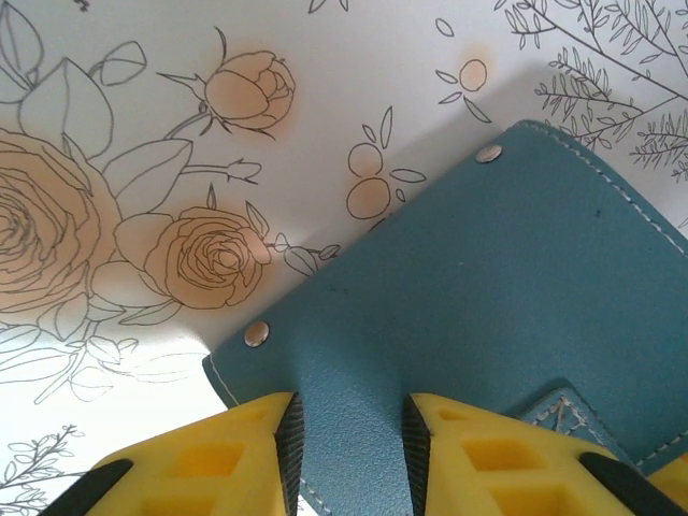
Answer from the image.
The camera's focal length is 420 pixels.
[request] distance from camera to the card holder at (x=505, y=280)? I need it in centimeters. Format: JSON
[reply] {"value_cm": 9.6}
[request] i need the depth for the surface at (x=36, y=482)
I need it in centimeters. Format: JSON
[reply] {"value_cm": 10.4}
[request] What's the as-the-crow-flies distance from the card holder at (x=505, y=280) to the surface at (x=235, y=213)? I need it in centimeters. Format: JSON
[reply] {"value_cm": 6.5}
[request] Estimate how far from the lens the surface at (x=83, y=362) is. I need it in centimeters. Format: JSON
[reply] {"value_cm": 9.8}
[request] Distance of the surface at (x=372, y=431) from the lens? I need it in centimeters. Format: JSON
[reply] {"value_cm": 9.8}
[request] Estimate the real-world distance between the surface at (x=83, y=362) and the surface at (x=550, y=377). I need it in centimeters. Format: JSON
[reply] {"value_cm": 10.8}
